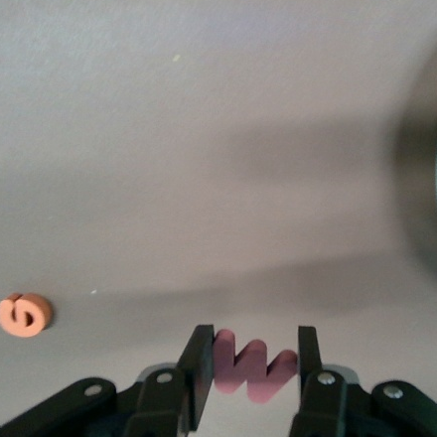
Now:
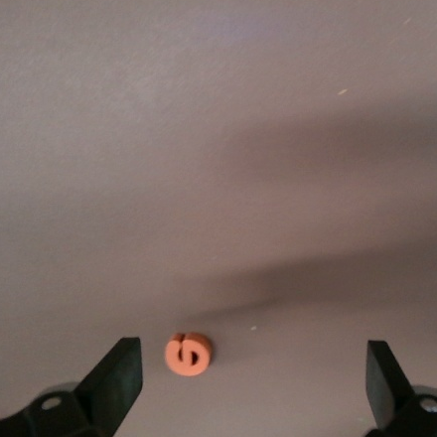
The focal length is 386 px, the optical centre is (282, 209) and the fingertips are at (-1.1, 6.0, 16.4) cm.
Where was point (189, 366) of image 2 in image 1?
[22, 327]
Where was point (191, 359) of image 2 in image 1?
[26, 321]
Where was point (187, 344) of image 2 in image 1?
[21, 304]
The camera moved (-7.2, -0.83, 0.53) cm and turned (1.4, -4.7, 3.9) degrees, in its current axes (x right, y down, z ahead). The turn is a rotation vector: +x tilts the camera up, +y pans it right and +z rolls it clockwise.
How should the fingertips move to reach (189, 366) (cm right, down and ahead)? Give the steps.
Same point in image 1: (22, 327)
Lens distortion: small
Corrected for the turn = (22, 327) rotated by (-1.4, 4.7, -3.9) degrees = (72, 347)
Parallax in x = 72 - 189 = -117 px
Pixels from centre = 72 - 282 = -210 px
Depth = (focal length × move right - pixels from centre × move ahead) / parallax = (386 × (-7.2) - (-210) × 0.53) / (-117) = (-2779.2 - (-111.3)) / (-117) = -2667.9 / (-117) = 22.8 cm
Right of the camera ≈ -5.6 cm
Down from the camera ≈ 9.4 cm
Offset = (right, down, depth) - fingertips = (-5.6, 9.4, 22.8) - (-1.1, 6.0, 16.4) = (-4.5, 3.4, 6.4) cm
Would closing now pinch that exact spot? no
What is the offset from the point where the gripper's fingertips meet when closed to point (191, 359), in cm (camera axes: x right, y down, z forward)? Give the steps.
Same point in image 1: (26, 321)
Lens distortion: small
Corrected for the turn = (26, 321) rotated by (-1.4, 4.7, -3.9) degrees = (76, 341)
Parallax in x = 76 - 191 = -115 px
Pixels from centre = 76 - 282 = -206 px
Depth = (focal length × move right - pixels from centre × move ahead) / parallax = (386 × (-7.2) - (-206) × 0.53) / (-115) = (-2779.2 - (-109.18)) / (-115) = -2670.02 / (-115) = 23.2 cm
Right of the camera = (x - centre x) × depth / focal length = (191 - 282) × 23.2 / 386 = -5.5 cm
Down from the camera = (y - centre y) × depth / focal length = (359 - 209) × 23.2 / 386 = 9.0 cm
Offset = (right, down, depth) - fingertips = (-5.5, 9.0, 23.2) - (-1.1, 6.0, 16.4) = (-4.4, 3.0, 6.8) cm
Would closing now pinch that exact spot? no
